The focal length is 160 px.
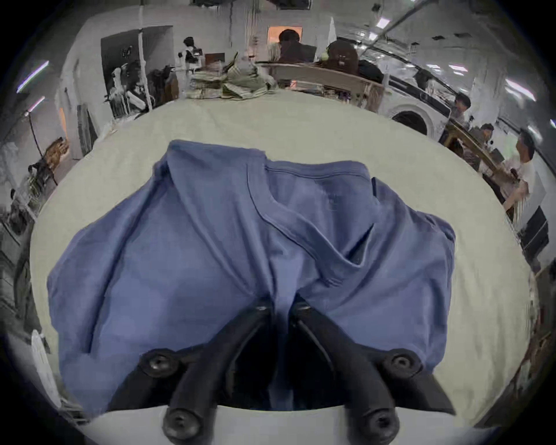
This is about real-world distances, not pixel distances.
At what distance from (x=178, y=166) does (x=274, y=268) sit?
0.163 metres

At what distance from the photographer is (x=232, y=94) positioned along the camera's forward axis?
1.358 feet

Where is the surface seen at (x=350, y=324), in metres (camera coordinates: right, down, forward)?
(0.061, 0.086, 0.115)

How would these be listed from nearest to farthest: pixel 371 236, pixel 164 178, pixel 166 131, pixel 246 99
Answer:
pixel 371 236
pixel 164 178
pixel 166 131
pixel 246 99

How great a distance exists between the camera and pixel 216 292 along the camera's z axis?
0.405ft

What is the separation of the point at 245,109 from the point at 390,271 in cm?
42.9

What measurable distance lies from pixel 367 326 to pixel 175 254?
0.187 meters

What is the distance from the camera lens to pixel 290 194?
153mm

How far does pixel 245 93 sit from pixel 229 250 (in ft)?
1.723

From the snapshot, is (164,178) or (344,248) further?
(164,178)

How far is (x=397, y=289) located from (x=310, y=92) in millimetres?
1912

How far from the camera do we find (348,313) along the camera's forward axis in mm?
120

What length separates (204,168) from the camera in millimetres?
166

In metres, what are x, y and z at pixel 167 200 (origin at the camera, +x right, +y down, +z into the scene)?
(-0.134, -0.028, 0.170)

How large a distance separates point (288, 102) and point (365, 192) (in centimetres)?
44.0

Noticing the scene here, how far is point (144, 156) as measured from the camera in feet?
0.651

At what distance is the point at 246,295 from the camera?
0.412 feet

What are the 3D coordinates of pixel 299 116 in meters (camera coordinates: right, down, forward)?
(0.049, -0.244, 0.325)

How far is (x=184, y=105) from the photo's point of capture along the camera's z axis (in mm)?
400

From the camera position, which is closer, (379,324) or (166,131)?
(379,324)

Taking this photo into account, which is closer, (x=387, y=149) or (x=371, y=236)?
(x=371, y=236)

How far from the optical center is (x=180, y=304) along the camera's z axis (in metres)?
0.114

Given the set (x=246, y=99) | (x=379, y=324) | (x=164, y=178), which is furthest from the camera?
(x=246, y=99)
